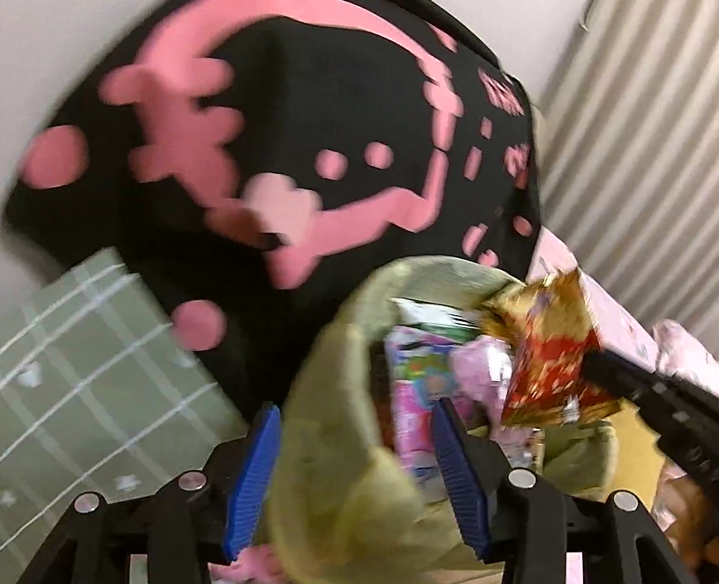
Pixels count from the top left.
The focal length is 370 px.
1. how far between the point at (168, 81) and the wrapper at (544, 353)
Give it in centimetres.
Somewhere around 25.6 cm.
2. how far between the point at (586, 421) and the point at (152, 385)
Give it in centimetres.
Somewhere around 26.4 cm.
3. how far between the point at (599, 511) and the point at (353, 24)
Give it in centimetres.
Somewhere around 30.7 cm.
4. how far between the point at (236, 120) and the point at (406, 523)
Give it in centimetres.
Somewhere around 23.6 cm.
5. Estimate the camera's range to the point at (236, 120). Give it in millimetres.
The depth is 196 mm.
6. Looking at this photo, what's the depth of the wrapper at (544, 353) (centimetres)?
18.1 cm, roughly.
